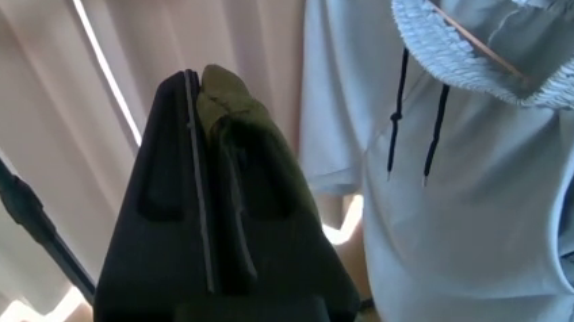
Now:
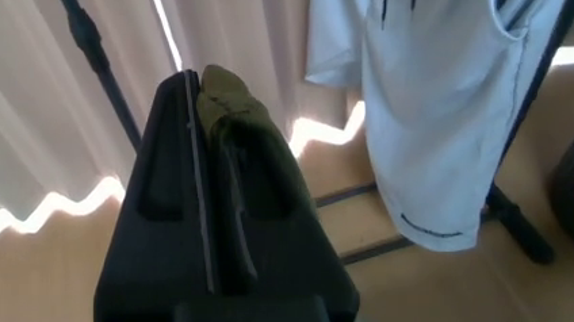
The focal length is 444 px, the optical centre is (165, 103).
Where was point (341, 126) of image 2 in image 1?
[337, 226]
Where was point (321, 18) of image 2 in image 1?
[312, 135]
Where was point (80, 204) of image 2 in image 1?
[46, 318]
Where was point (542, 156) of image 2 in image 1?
hidden
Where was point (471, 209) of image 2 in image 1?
out of view
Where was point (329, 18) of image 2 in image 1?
[322, 136]
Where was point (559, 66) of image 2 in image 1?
hidden
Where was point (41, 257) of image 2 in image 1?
out of view
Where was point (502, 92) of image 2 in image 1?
out of view
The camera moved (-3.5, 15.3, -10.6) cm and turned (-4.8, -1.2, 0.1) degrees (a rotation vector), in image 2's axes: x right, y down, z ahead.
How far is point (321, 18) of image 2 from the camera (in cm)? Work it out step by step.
In image 1: (312, 135)
Lens distortion: small
Corrected for the turn = (312, 135) rotated by (4.8, 1.2, -0.1) degrees = (322, 98)
Parallax in y = 98 − 18 = 80 px
Pixels from centre = 98 − 103 = -5 px
Depth = (focal length × move down − pixels from centre × move ahead) ÷ parallax = (444 × 15.3 − (-5) × (-10.6)) ÷ 80 = (6793.2 − 53) ÷ 80 = 6740.2 ÷ 80 = 84.3 cm
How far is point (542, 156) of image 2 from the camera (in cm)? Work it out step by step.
In image 1: hidden, so can't triangulate
Depth by eye ≈ 105.6 cm
